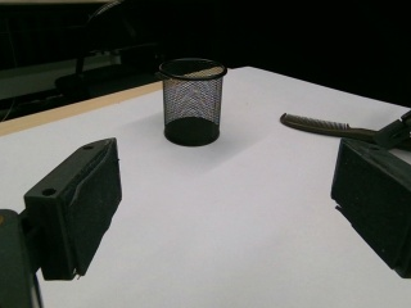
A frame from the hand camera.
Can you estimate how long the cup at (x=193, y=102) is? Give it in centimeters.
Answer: 12.6 cm
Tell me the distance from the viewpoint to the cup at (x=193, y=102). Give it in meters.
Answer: 0.355 m
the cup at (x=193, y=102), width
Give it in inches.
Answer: 3.0 in
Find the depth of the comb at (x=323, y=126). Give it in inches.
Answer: 17.0 in
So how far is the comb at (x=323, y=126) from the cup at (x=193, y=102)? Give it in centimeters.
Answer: 21.3 cm
